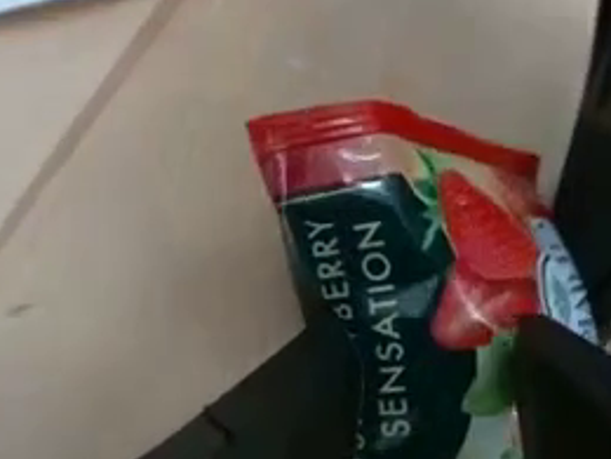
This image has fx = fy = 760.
The distance from the camera to the spot at pixel column 92, row 267 is twelve centimetres.
The spot at pixel column 464, row 194 lies at roughly eleven centimetres from the camera.
The spot at pixel column 8, row 97 lies at roughly twelve centimetres from the camera.
From where the picture was taken, the spot at pixel column 447, row 375 is about ten centimetres away.
The spot at pixel column 560, row 398 has a depth from the camera of eight centimetres.
The picture puts the spot at pixel column 273, row 288 at a depth of thirteen centimetres.
The range from the camera to the spot at pixel column 156, row 335 is twelve centimetres.
